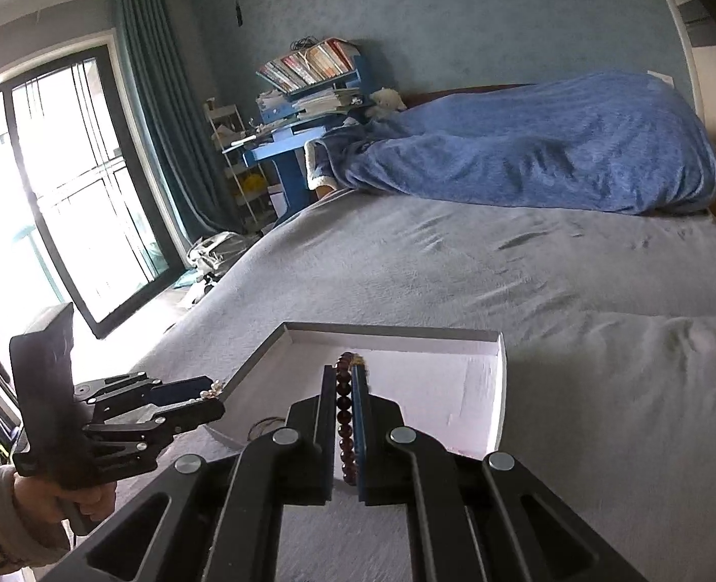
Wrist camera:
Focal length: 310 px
Which one's nearer, the surface at (190,129) or the surface at (482,258)? Format: JSON

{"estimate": "surface at (482,258)"}

From this vantage point, how far off is the surface at (502,210) (cm)? Format: JSON

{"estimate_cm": 71.8}

Range to the surface at (141,188) (cm)? Format: JSON

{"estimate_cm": 168.5}

How far is the surface at (525,145) from where the picture was taken (cm)? Format: JSON

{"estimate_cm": 72.8}

Could you tell me how far apart the surface at (525,145) and the surface at (502,210) really are (cm)? Format: JSON

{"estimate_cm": 23.8}

Which is farther from the spot the photo was taken from, the surface at (239,238) or the surface at (270,290)? Format: JSON

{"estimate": "surface at (239,238)"}

Estimate, in the real 3D scene, the distance from the surface at (482,258) to the surface at (270,290). Report lengths in cm. Format: JSON

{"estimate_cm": 41.2}

